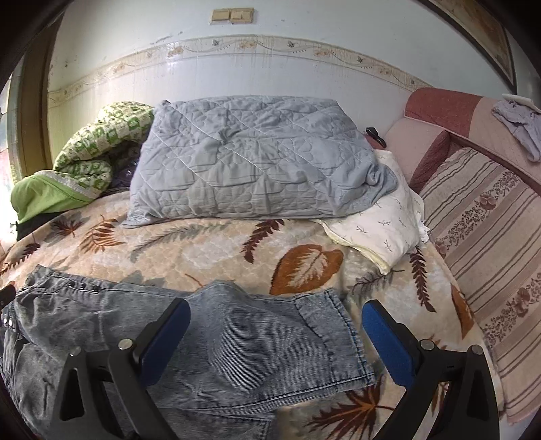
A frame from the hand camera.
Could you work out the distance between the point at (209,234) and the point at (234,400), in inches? Just about 13.2 inches.
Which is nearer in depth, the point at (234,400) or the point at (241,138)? The nearer one is the point at (234,400).
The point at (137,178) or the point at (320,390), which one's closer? The point at (320,390).
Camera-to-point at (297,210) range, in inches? Around 16.4 inches.
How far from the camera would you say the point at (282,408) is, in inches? 6.6 inches.
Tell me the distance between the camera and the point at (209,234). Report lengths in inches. 17.0 inches or so.
